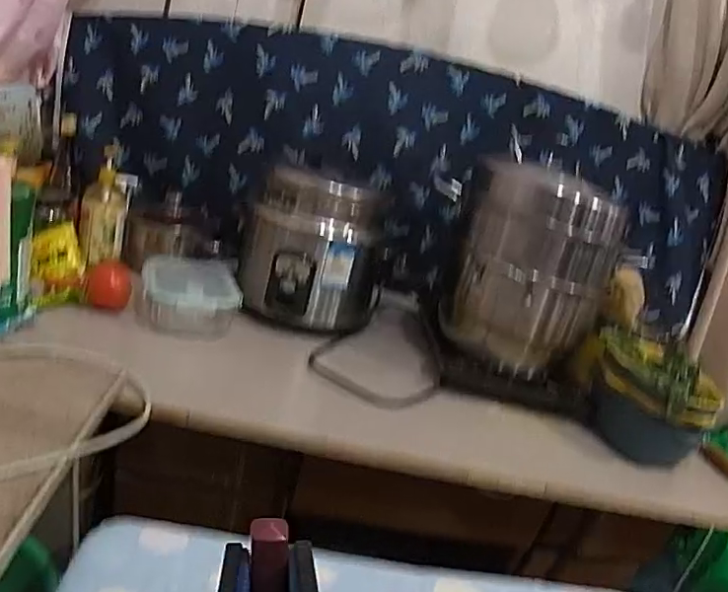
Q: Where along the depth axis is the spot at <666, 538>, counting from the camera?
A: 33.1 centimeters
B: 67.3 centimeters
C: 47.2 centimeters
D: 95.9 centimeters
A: D
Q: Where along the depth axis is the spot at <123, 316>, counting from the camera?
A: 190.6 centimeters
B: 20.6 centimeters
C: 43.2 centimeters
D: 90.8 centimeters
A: D
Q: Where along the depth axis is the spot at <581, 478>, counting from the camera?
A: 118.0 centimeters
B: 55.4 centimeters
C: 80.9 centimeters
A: C
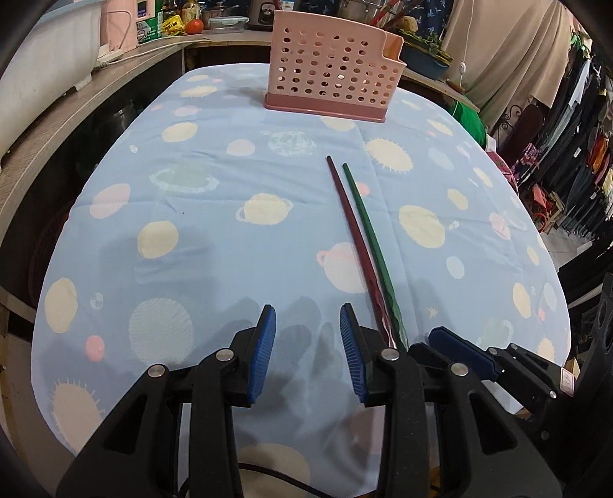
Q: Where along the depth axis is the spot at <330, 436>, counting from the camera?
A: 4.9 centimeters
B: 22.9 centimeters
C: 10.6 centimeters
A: C
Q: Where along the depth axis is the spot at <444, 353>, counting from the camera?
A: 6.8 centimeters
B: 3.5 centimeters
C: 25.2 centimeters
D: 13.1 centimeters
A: D
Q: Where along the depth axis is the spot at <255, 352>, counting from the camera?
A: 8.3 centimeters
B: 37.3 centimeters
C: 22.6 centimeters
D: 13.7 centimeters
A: A
